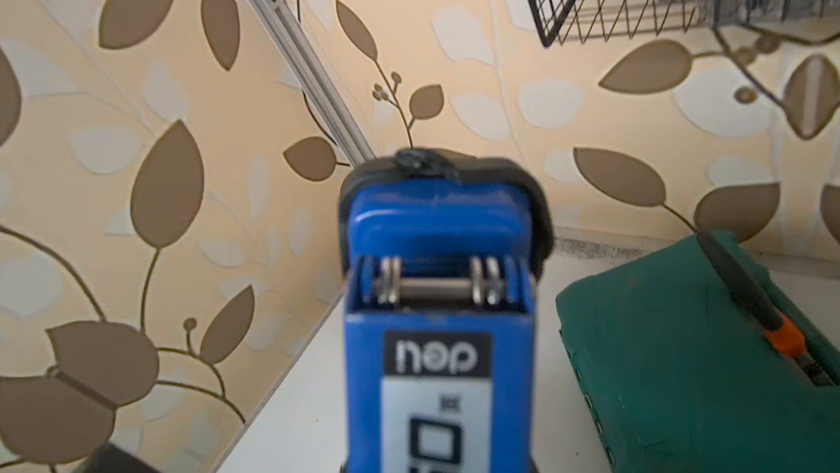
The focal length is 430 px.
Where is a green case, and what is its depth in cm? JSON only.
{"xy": [736, 401], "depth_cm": 33.2}
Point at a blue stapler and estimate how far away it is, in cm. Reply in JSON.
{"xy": [435, 370], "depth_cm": 5.3}
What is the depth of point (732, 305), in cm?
38.3
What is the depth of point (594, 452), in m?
0.400
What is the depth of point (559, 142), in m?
0.533
